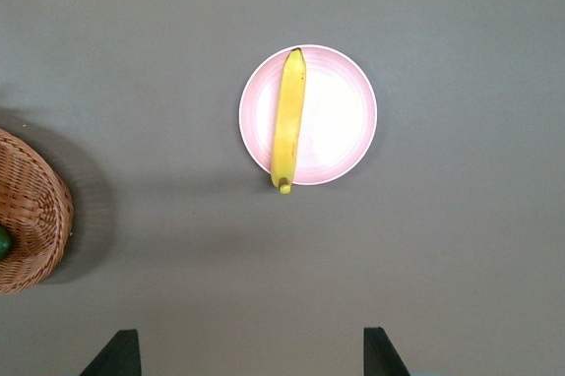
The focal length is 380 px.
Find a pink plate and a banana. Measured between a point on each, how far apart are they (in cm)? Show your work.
Pink plate: at (339, 121), depth ~ 56.0 cm
Banana: at (285, 117), depth ~ 52.9 cm
Offset in the image plane ~ 7.9 cm
Depth offset = 56.0 - 52.9 = 3.1 cm
Total distance = sqrt(offset in the image plane**2 + depth offset**2) = sqrt(7.9**2 + 3.1**2) = 8.5 cm
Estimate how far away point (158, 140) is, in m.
0.580
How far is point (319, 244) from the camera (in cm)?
60.5
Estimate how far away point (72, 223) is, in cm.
60.6
